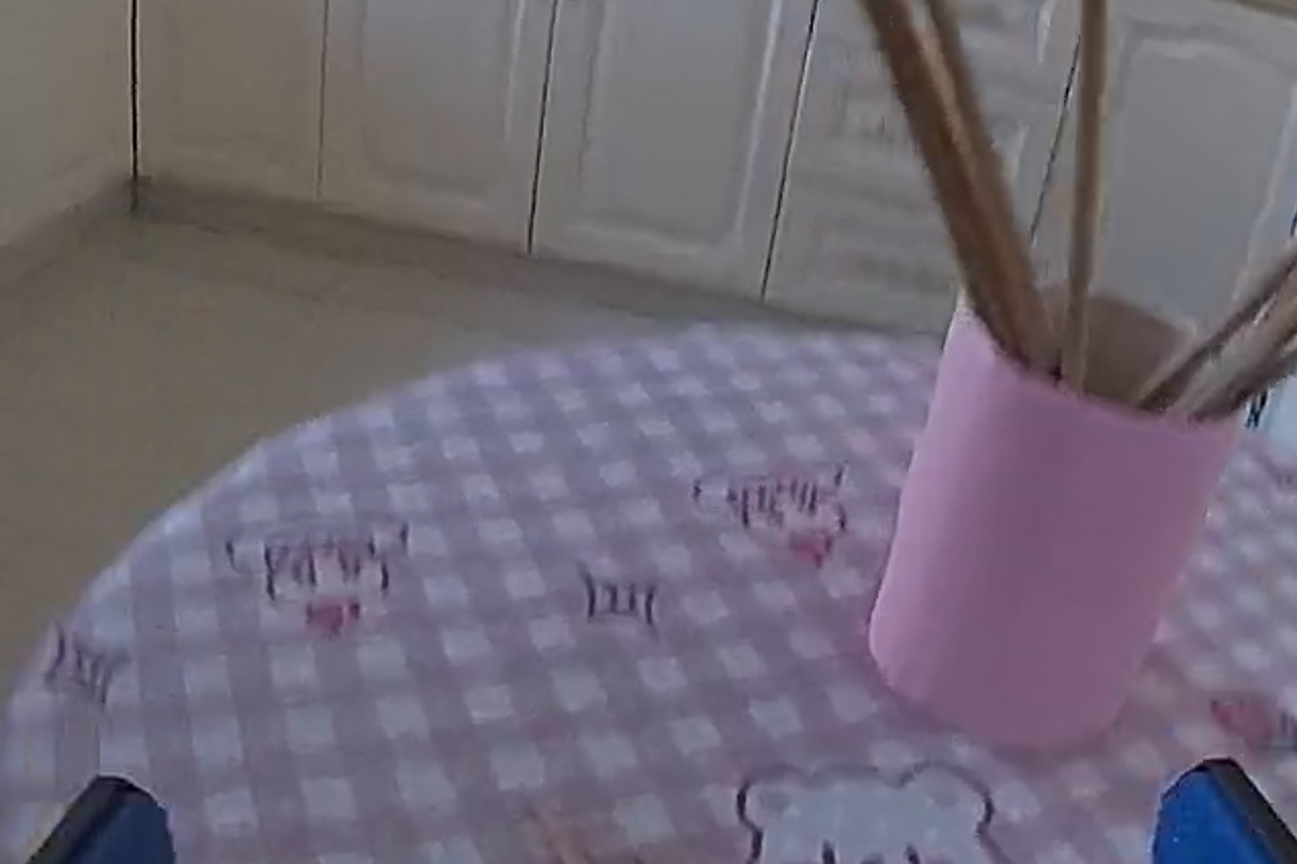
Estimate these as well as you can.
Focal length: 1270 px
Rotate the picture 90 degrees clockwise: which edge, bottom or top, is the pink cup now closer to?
bottom

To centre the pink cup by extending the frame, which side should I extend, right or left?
right

